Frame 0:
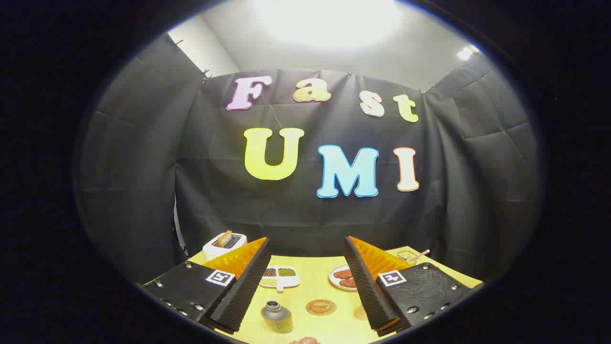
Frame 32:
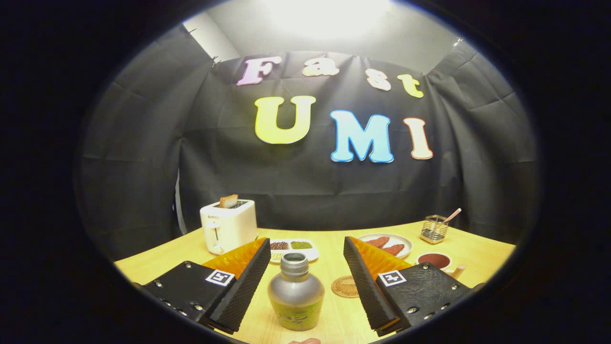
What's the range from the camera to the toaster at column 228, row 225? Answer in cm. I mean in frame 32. 35.6
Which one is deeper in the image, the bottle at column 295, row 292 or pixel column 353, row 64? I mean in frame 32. pixel column 353, row 64
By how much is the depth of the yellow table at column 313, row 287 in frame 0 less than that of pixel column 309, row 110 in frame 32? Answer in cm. 32.8
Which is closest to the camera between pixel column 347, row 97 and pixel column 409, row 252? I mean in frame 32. pixel column 409, row 252
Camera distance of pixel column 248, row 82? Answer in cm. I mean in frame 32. 75.2
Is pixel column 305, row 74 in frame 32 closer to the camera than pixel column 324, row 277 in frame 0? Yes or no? No.
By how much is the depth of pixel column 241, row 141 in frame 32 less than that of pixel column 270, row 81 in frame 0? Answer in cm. 12.3
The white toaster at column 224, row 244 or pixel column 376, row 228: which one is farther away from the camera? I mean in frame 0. pixel column 376, row 228
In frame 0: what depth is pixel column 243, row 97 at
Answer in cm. 82.1
